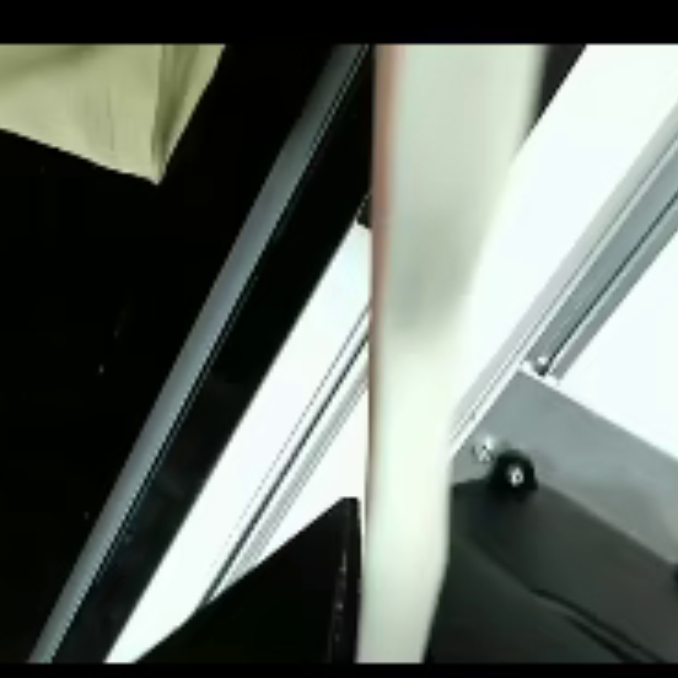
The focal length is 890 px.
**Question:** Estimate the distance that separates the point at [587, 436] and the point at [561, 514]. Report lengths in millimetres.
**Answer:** 38mm

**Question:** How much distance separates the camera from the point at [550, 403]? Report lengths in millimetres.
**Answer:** 383mm

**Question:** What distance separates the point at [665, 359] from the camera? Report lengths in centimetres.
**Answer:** 36.5cm

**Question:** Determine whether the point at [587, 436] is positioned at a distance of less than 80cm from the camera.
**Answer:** yes

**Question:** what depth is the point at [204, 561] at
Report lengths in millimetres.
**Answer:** 468mm

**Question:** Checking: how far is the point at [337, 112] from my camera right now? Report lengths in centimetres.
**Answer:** 35.4cm

